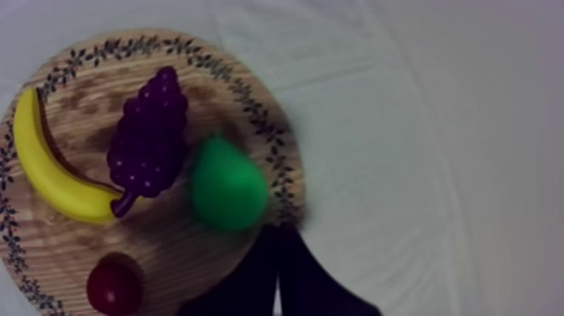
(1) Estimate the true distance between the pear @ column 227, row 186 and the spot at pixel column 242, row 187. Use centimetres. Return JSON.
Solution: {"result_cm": 1.1}
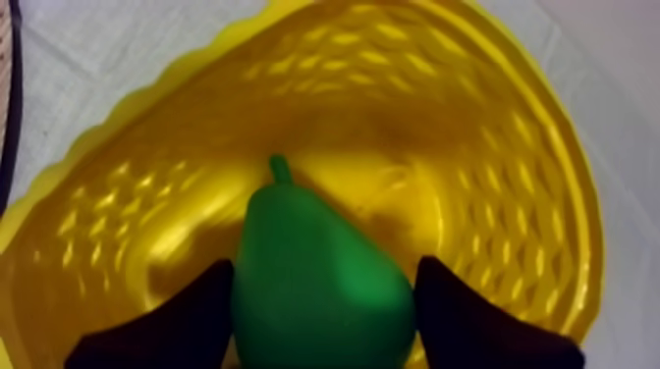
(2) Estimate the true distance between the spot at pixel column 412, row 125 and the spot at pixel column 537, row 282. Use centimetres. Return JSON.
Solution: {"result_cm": 10.2}
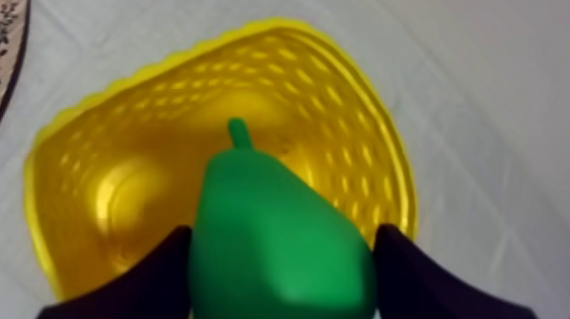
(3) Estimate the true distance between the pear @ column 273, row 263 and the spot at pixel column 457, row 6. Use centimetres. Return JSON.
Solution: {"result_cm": 32.5}
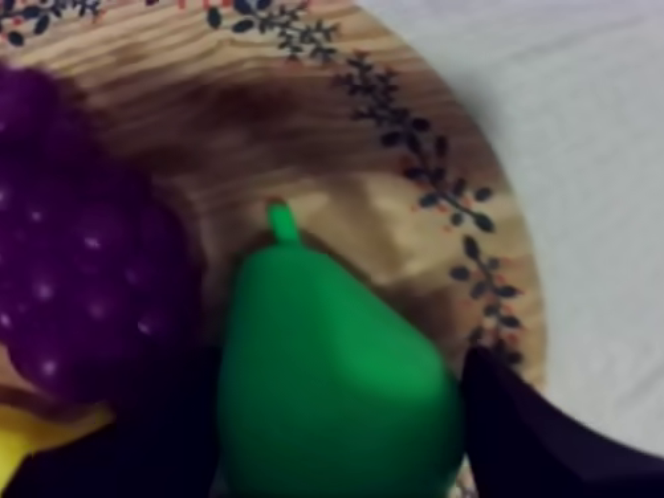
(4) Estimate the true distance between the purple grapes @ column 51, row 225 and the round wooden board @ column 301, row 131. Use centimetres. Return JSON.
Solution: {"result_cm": 8.4}
